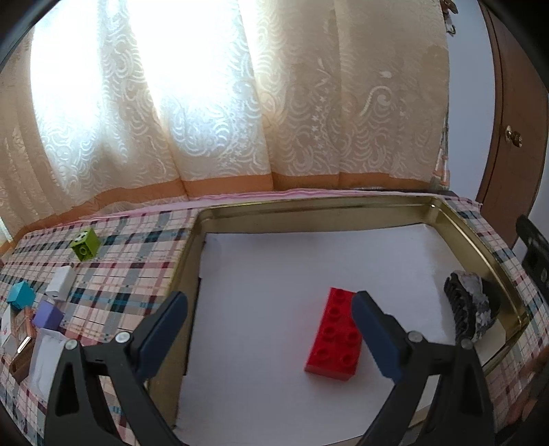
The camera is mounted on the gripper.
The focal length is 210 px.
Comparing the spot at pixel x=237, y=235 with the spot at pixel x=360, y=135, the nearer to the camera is the spot at pixel x=237, y=235.
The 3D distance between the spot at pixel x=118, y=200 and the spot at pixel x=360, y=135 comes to 43 centimeters.
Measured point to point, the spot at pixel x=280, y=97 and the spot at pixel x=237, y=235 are 19 centimeters apart.
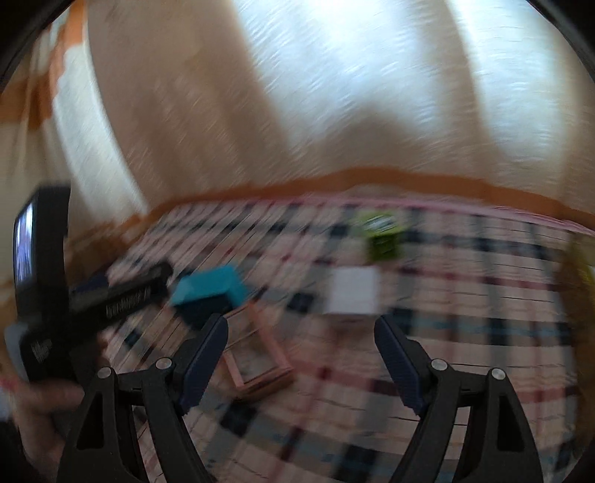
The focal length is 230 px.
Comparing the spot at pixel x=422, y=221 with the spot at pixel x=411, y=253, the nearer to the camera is the spot at pixel x=411, y=253.
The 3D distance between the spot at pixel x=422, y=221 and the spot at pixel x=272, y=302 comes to 19 centimeters.
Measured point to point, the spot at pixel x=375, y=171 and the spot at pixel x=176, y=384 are 33 centimeters apart.
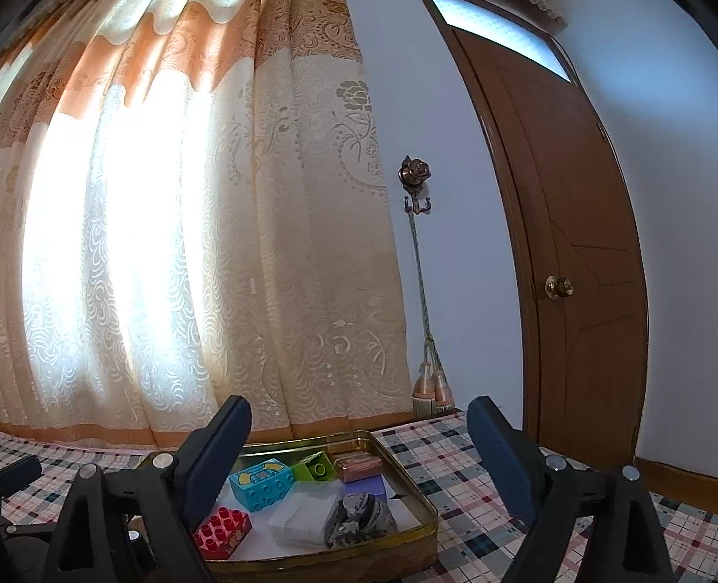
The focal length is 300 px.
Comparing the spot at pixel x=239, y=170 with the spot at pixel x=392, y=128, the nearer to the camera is the spot at pixel x=239, y=170.
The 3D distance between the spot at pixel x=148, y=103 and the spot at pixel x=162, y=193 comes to 23 centimeters.
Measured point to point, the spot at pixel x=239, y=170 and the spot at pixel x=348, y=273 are 24 centimeters apart.
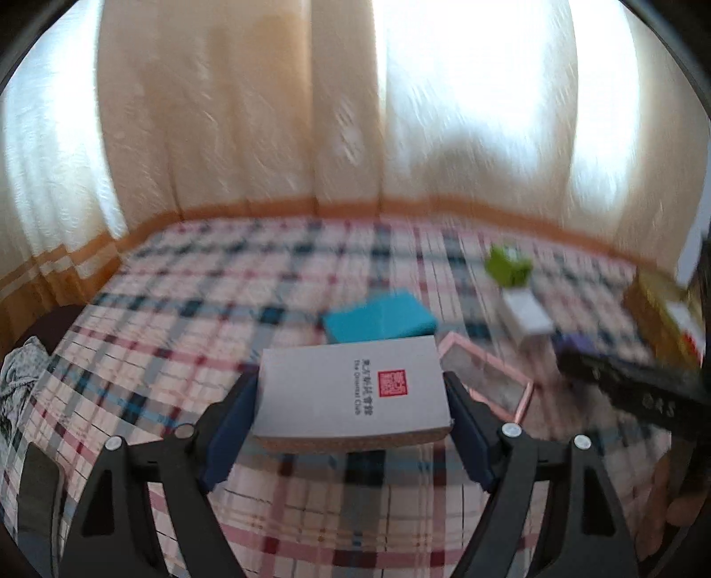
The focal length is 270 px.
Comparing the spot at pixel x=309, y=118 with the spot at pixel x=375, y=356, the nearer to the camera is the spot at pixel x=375, y=356.
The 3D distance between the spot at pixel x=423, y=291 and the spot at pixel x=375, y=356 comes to 15 centimeters.
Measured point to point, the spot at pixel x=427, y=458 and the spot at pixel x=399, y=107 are 32 centimeters apart.
